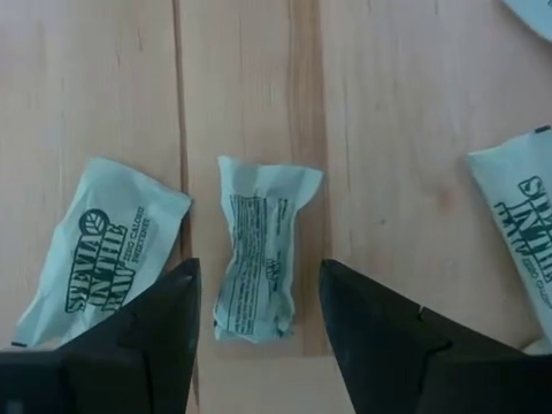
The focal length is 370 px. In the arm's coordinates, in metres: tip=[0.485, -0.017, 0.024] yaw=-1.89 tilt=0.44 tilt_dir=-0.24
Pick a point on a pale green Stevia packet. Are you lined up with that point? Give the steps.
Pale green Stevia packet: at (266, 190)
Where the gripper would land: (262, 275)
Gap right in the image ≈ 0.001 m
Gap up in the image ≈ 0.025 m
Image right, in the arm's axes = (cos(yaw), sin(yaw)) = (cos(-1.89), sin(-1.89)) = (-0.314, -0.949)
Image up, in the arm's axes = (-sin(yaw), cos(yaw)) = (0.949, -0.314)
Move = gap right * image right + gap up * image up = 0.001 * (-0.314, -0.949) + 0.025 * (0.949, -0.314) = (0.023, -0.009) m
Target = tip + move = (0.485, -0.017) + (0.023, -0.009) = (0.508, -0.026) m
Distance to move = sqrt(0.023^2 + (-0.009)^2) = 0.025 m
Lined up (within 0.02 m)? 0.025 >= 0.02, so no
